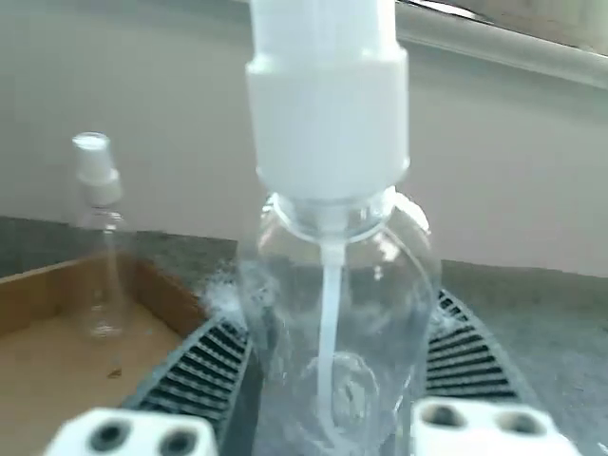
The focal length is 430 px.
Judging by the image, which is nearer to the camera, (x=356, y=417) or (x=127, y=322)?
(x=356, y=417)

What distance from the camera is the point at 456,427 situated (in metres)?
0.077

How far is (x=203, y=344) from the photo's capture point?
4.07 inches

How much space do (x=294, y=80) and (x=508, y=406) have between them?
0.234 ft

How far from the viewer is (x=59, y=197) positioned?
445 mm

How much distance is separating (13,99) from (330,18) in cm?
43.5

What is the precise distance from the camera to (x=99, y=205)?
0.277 m

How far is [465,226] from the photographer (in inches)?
21.02

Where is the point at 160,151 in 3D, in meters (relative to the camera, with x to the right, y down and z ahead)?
(-0.147, -0.077, 0.439)

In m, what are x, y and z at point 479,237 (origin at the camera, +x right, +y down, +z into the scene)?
(0.222, 0.013, 0.543)

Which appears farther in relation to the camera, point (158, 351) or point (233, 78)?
point (233, 78)

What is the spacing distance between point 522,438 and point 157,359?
0.917ft

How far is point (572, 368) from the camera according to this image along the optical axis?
0.391 metres

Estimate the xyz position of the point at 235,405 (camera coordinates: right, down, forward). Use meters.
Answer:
(-0.014, 0.037, 0.090)

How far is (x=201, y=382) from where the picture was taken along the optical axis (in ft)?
0.310

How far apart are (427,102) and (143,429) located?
0.447 m

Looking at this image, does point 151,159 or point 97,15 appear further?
point 151,159

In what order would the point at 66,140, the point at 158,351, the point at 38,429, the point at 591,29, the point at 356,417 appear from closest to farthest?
the point at 356,417, the point at 38,429, the point at 158,351, the point at 66,140, the point at 591,29

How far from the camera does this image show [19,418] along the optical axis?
24.5 cm

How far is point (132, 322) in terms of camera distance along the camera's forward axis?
13.23 inches

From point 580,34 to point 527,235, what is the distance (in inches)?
9.43

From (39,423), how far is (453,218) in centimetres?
45.4

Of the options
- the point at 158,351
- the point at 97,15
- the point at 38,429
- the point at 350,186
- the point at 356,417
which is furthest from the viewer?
the point at 97,15
